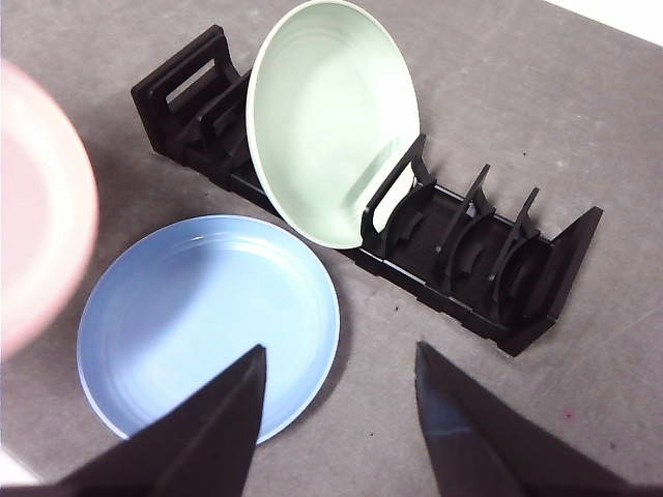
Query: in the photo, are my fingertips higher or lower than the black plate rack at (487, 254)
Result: lower
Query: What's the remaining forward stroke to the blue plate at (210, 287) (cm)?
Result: about 25.9cm
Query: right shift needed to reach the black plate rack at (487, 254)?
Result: yep
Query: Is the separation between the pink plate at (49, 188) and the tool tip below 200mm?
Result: nope
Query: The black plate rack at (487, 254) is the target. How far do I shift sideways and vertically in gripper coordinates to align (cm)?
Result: 13.6cm right; 9.1cm down
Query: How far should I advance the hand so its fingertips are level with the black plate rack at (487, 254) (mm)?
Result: about 296mm
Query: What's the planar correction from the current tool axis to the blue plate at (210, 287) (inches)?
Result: 4.4in left; 4.2in down
